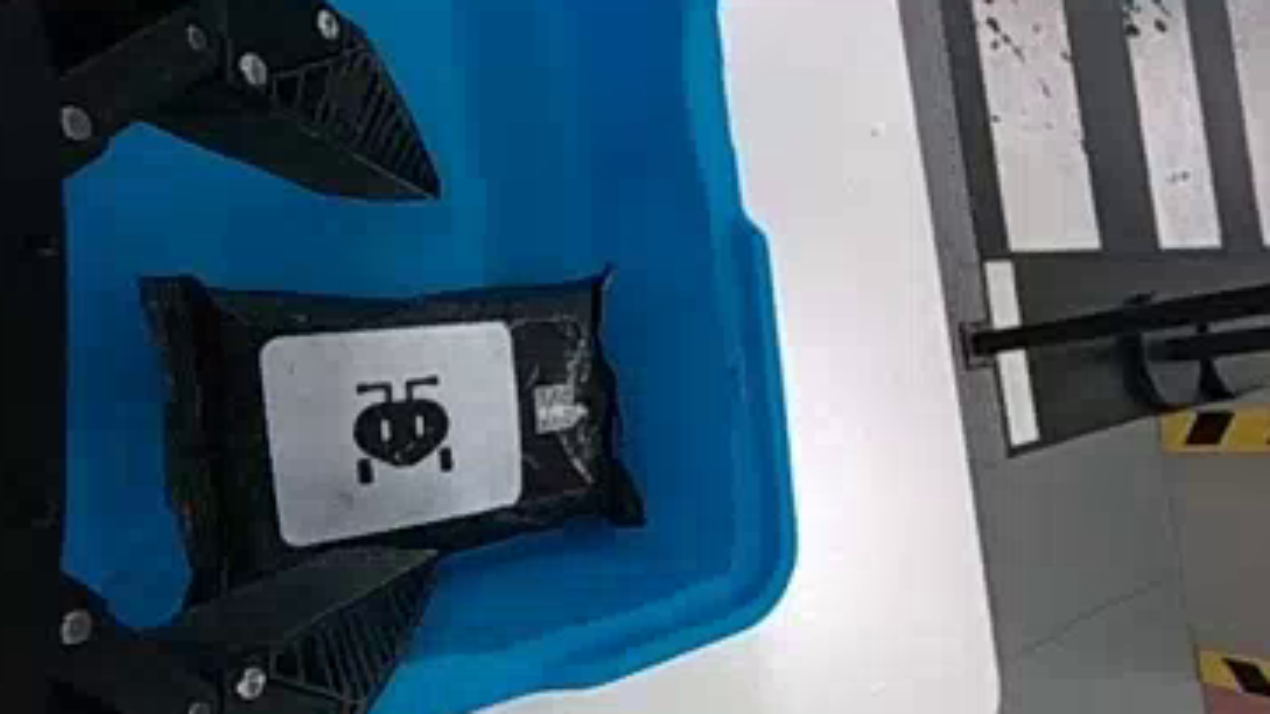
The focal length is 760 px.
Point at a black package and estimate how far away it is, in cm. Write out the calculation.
Location: (397, 421)
Edges: (168, 441), (605, 365)
Size in the image = sqrt((605 - 168)^2 + (441 - 365)^2) = 444 px
True size: about 11.9 cm
Distance from the camera = focal length * true size / size in the image = 760 * 11.9 / 444 = 20.4 cm
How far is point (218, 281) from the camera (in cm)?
21.6
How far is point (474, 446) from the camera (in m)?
0.221
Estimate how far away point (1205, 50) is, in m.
2.506
